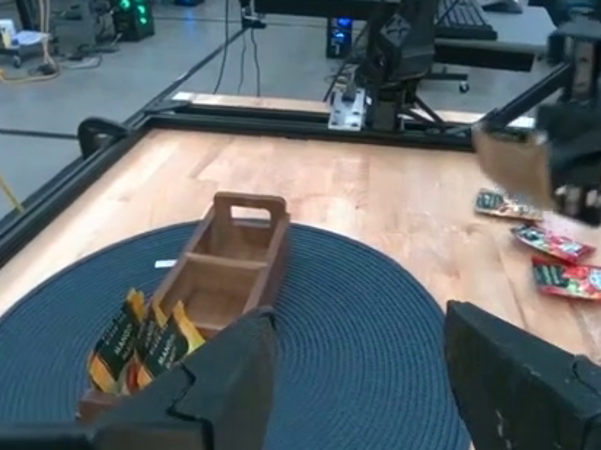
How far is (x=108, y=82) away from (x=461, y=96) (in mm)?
2575

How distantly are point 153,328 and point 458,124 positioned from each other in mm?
593

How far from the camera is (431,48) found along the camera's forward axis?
25.71 inches

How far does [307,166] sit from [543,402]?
591 millimetres

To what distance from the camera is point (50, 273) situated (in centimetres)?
45.0

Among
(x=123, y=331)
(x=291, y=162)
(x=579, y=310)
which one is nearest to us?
(x=123, y=331)

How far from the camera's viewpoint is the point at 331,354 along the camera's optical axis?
0.37 meters

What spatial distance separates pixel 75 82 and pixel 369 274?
3730mm

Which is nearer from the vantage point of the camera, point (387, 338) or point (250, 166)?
point (387, 338)

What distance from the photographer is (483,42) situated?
3.333 ft

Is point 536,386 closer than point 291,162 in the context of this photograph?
Yes

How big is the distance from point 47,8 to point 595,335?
4.57 metres

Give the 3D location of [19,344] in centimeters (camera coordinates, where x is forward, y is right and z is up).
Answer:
(36.8, -21.8, -9.3)

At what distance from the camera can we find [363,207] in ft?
1.83

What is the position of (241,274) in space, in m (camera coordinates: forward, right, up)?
(0.392, -0.049, -0.041)

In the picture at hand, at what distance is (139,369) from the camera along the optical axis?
0.28 meters

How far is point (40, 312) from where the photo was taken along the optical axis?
1.309ft

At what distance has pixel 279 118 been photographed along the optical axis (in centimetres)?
75.2

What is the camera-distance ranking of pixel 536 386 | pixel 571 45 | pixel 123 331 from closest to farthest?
pixel 536 386 → pixel 123 331 → pixel 571 45

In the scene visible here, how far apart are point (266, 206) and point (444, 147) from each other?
367mm

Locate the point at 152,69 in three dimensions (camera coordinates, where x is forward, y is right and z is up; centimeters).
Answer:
(387.5, -120.0, 126.8)

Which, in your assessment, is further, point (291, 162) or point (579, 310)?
point (291, 162)

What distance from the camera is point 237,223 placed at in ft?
1.49
